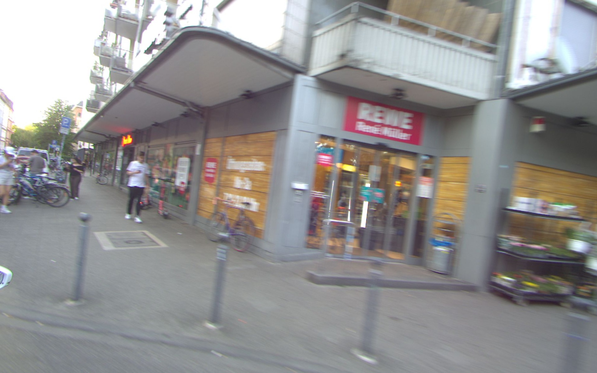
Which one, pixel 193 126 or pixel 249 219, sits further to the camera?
pixel 193 126

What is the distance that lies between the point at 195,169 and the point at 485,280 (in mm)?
7676

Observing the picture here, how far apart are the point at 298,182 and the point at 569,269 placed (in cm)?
542

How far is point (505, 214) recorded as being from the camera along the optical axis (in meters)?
5.65

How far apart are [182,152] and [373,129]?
698 cm

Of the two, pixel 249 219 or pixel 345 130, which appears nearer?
pixel 345 130

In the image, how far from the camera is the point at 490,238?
560cm

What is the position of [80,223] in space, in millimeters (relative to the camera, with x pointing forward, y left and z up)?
(7367, 5254, -671)

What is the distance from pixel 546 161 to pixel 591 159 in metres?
1.22

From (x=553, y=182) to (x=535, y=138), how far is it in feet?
3.12

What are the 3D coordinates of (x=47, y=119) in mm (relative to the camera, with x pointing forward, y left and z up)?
(57915, 47676, 13765)

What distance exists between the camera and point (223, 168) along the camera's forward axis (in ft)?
26.0

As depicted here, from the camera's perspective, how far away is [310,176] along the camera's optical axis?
5878mm

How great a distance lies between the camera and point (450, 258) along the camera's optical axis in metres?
5.94

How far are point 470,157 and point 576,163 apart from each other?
7.04ft

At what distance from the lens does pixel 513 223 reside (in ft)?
19.1

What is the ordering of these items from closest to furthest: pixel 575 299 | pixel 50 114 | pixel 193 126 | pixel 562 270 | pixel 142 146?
pixel 575 299 < pixel 562 270 < pixel 193 126 < pixel 142 146 < pixel 50 114

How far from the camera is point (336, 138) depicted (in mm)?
6083

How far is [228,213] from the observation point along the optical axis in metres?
7.28

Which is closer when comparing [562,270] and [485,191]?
[485,191]

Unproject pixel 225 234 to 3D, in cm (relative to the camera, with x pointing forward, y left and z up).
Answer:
(732, 176, -91)

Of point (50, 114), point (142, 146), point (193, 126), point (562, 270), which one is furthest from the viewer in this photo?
point (50, 114)

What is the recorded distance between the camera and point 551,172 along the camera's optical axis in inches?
237
